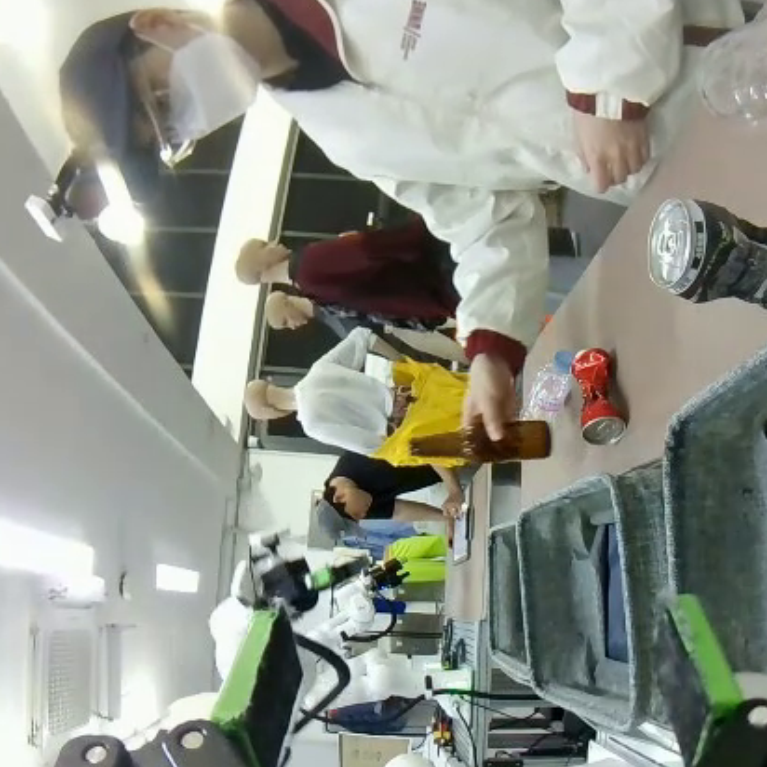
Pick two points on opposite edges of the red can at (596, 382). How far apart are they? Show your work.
Actual size ≈ 12.1 cm
Endpoints: (591, 348), (606, 443)
Apparent size = sqrt((606 - 591)^2 + (443 - 348)^2) = 96 px
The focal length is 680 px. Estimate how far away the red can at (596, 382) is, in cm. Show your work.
Depth = focal length * actual size / apparent size = 680 * 12.1 / 96 = 85.7 cm
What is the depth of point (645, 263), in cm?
73.0
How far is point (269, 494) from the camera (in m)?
5.473
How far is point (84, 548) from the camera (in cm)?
286.0
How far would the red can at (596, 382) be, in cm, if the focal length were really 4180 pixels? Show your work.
Depth = focal length * actual size / apparent size = 4180 * 12.1 / 96 = 526.9 cm
